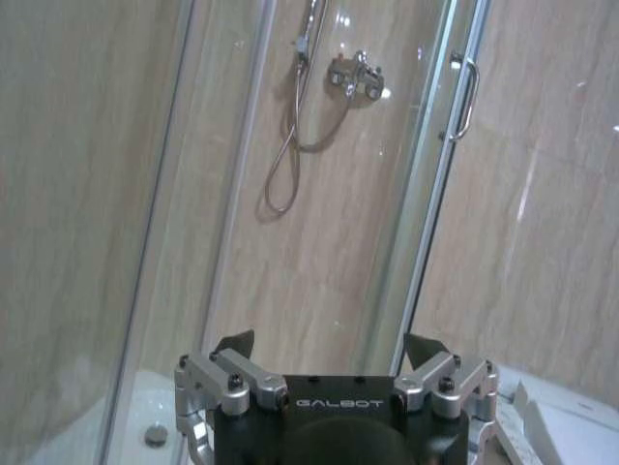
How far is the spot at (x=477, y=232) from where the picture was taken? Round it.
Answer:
around 91 cm
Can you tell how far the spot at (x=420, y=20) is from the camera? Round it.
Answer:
around 88 cm
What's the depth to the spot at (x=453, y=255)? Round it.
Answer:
around 91 cm
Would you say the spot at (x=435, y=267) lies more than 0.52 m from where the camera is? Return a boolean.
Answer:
true
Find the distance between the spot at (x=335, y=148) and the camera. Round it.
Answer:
around 90 cm
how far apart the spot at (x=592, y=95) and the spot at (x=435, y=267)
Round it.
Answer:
around 57 cm
